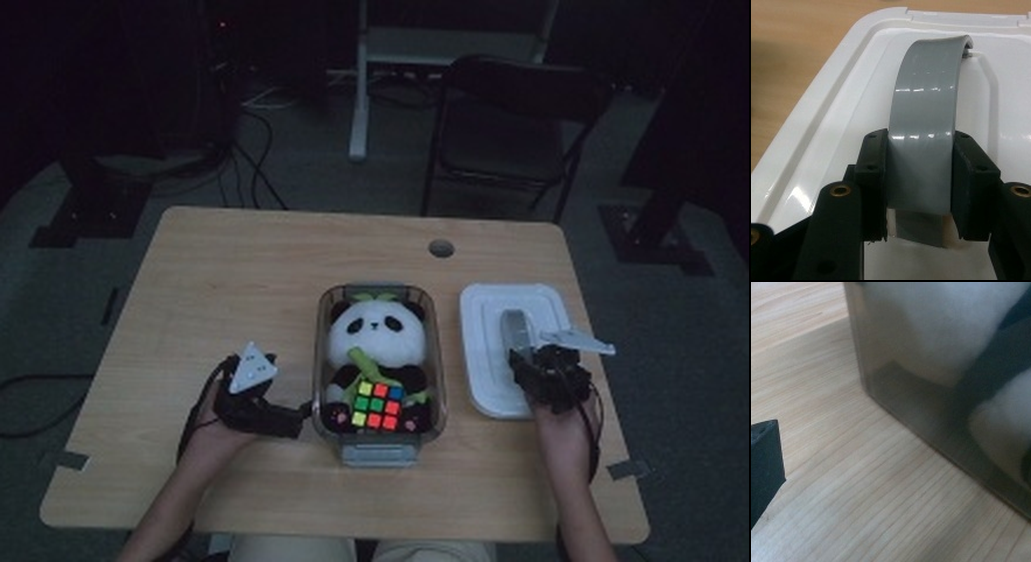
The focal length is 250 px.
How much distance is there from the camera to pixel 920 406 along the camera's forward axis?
16.0cm

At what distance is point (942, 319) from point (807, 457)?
11.4 centimetres

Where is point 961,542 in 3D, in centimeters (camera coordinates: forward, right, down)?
(13.5, 3.7, 6.4)

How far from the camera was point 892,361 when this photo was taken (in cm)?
15.5

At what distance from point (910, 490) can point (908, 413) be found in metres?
0.051

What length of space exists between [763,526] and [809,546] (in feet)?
0.094

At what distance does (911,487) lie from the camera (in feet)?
0.503

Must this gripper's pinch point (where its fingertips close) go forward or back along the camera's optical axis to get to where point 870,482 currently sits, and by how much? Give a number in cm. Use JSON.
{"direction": "forward", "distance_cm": 4.0}

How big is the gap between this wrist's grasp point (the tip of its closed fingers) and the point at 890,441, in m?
0.061

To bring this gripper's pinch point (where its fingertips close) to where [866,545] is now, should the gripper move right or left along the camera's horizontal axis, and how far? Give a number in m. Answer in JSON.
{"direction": "left", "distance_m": 0.018}

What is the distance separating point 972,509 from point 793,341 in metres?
0.217

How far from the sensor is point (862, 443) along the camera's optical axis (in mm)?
172

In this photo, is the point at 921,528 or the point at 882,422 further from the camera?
the point at 882,422

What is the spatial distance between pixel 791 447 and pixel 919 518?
0.094 metres

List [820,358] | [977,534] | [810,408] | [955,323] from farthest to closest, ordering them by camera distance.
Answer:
[820,358] > [810,408] > [977,534] > [955,323]

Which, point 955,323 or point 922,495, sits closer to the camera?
point 955,323

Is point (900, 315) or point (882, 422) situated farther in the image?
point (882, 422)

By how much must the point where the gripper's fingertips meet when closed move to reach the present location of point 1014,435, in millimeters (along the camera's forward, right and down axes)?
(-10, 44, -2)

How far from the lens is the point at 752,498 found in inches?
2.83

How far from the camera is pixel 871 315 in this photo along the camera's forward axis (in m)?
0.147

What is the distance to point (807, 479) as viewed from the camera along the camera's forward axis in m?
0.153

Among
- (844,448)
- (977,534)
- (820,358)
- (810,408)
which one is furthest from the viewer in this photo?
(820,358)

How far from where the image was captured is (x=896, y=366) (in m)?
0.156

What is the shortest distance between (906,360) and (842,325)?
0.153m

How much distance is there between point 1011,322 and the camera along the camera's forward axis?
3.82 inches

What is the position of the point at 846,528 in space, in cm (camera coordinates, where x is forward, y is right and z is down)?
(13.6, -2.4, 5.8)

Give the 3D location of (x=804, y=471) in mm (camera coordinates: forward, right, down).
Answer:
(156, -54, 31)
